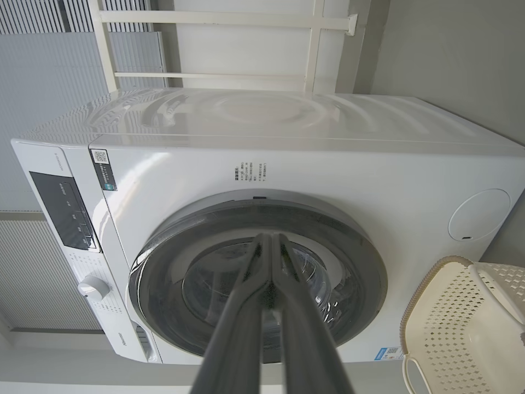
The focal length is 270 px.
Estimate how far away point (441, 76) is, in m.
0.632
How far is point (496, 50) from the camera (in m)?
0.476
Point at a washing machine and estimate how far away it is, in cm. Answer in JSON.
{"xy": [172, 171], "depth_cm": 37.7}
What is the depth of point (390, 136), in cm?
42.0
